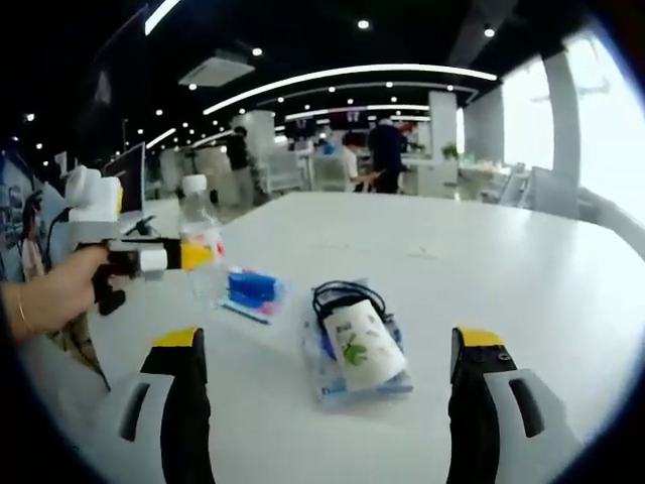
The flat packet at column 325, row 378 sits 0.7ft from the camera.
The distance from the camera to pixel column 210, row 130 comes out to 13.7ft.
The camera depth at the bottle at column 202, row 239 is 0.7ft.
